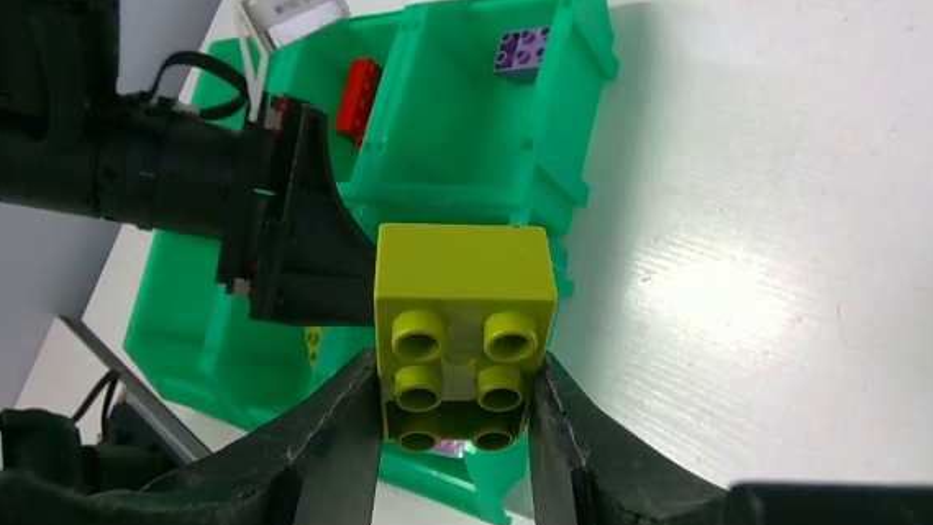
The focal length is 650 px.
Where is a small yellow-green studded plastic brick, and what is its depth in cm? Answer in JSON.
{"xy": [464, 294], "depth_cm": 11.7}
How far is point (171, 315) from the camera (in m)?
0.556
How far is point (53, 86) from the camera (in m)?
0.247
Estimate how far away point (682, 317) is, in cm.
36.7
